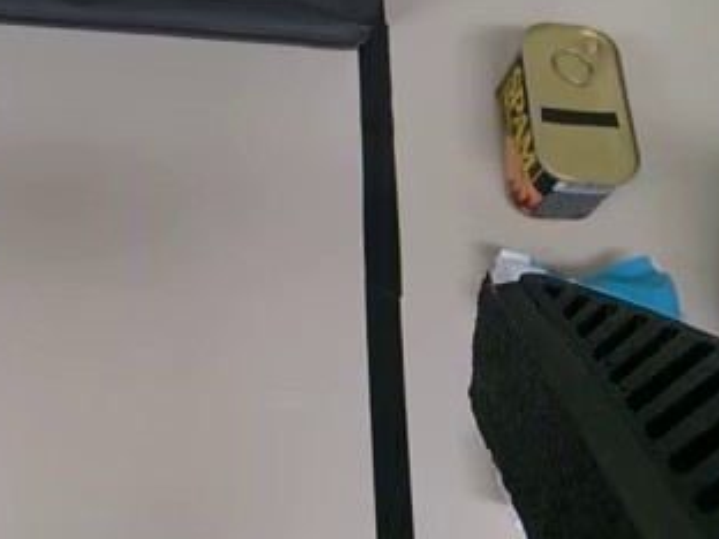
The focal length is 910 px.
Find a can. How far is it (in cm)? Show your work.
Pixel: (563, 95)
Opposite edges: (558, 24), (577, 217)
Size in pixels = √((577 - 558)² + (217 - 24)²) = 194 px
Actual size ≈ 10.9 cm
Distance = focal length × actual size / size in pixels = 910 × 10.9 / 194 = 51.1 cm
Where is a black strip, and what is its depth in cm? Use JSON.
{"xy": [379, 160], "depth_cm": 50.7}
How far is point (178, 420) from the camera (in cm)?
43.8
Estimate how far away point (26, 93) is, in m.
0.510
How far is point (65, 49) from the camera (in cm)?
52.4
